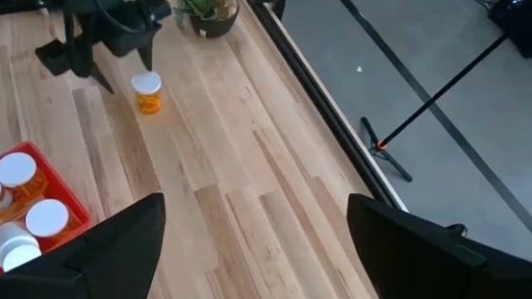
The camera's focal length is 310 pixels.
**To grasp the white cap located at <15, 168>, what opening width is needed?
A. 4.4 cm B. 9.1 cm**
A

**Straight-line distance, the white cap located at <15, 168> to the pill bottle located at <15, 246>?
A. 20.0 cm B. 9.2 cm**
B

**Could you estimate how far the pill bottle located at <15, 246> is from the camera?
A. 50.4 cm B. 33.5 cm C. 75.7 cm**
B

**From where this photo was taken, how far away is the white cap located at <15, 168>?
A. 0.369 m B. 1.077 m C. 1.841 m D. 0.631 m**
A

